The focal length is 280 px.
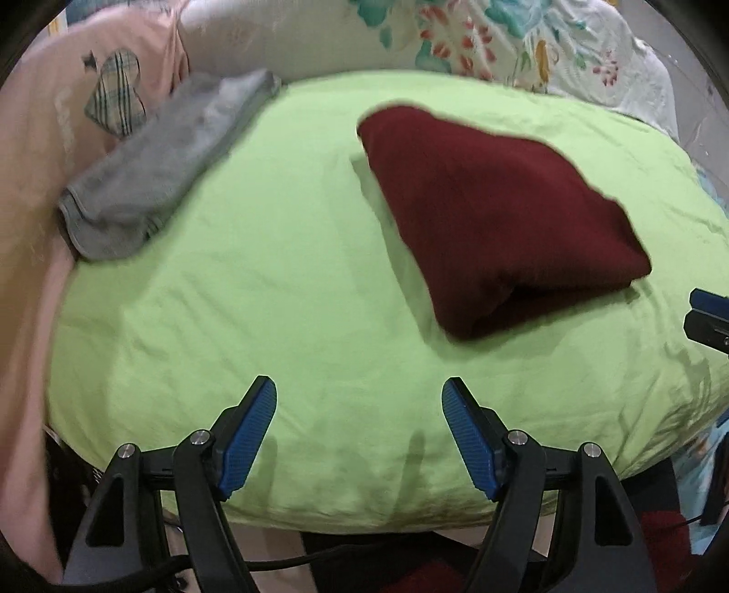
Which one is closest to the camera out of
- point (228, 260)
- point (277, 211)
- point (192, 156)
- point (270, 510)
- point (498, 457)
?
point (498, 457)

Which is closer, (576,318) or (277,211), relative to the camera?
(576,318)

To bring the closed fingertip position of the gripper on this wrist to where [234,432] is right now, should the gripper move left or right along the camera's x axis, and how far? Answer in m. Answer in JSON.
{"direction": "left", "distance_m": 0.039}

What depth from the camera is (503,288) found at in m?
0.13

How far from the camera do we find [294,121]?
14.92 inches

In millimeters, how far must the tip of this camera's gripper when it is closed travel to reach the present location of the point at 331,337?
50

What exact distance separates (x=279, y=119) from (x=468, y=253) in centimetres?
43.2

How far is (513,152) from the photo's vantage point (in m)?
0.18

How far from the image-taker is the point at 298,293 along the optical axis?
195mm

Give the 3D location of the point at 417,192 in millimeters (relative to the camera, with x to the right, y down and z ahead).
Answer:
(37, -73, 169)

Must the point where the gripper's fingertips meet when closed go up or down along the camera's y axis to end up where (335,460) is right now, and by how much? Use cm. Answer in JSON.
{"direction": "down", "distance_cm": 4.8}

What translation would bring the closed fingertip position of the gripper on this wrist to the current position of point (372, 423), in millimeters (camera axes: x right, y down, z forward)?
(7, 30, 13)

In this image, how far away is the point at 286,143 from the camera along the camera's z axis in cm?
34.1

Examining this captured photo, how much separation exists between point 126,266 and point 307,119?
1.132 feet

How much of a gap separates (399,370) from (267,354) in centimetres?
8.3

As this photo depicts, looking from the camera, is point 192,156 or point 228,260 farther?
point 192,156

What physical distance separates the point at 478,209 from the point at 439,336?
0.08 meters

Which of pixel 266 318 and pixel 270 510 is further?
pixel 266 318

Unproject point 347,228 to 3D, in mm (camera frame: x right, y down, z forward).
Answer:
(-11, -65, 231)

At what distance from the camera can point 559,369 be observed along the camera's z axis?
0.15m

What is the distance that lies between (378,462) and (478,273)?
112 millimetres

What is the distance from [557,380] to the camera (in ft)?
0.48

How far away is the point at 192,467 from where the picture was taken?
0.06m

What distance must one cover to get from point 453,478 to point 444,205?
155mm

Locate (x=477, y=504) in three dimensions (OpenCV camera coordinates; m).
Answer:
(0.066, 0.111, 0.118)

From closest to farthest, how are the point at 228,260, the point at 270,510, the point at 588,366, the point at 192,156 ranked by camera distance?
1. the point at 270,510
2. the point at 588,366
3. the point at 228,260
4. the point at 192,156

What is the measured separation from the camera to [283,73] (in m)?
0.45
